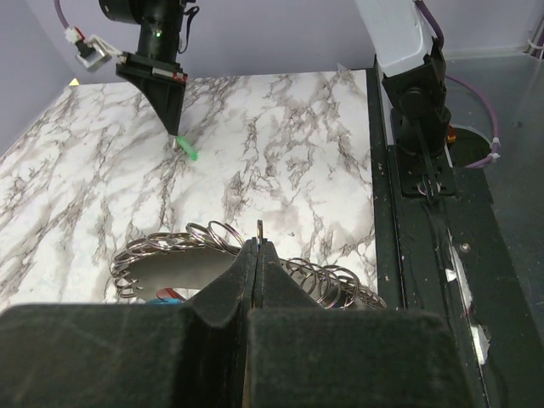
Depth reading at the spot at pixel (493, 347)?
32.9 centimetres
Quick check: how far is the spot at pixel (493, 347) from the spot at pixel (382, 60)?
33.8 centimetres
The spot at pixel (382, 60) is less than 20 centimetres from camera, true?
No
Of the spot at pixel (7, 174) and the spot at pixel (143, 20), which sits deeper in the scene?
The spot at pixel (7, 174)
which is nearer, the spot at pixel (439, 16) or the spot at pixel (159, 73)
The spot at pixel (159, 73)
Is the spot at pixel (254, 37) out past 100 centimetres from the camera?
No
